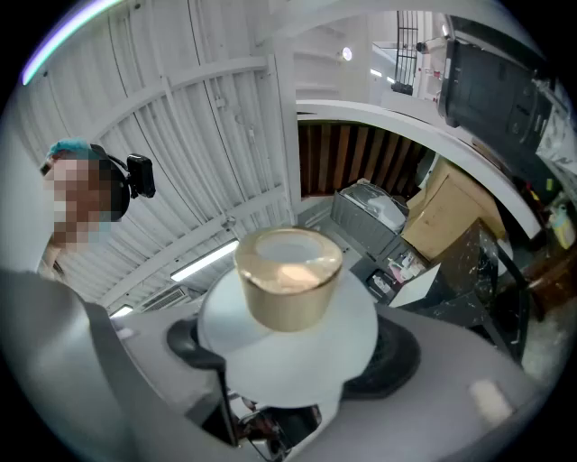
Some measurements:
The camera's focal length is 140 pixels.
Query: Range to pixel (214, 170)? A rough figure will do.
Result: I'd estimate 1.4 metres.
Query: Note to self: check how much farther pixel (405, 174) is from the camera than pixel (281, 107). A rough figure will do.
Result: Looks like 0.8 metres.
Query: Which of these is closer to the viewer: pixel (282, 115) or pixel (354, 127)?
Result: Pixel (282, 115) is nearer the lens.
Query: Let me know the depth of pixel (163, 214). A rough figure will do.
Result: 1.4 metres or so.
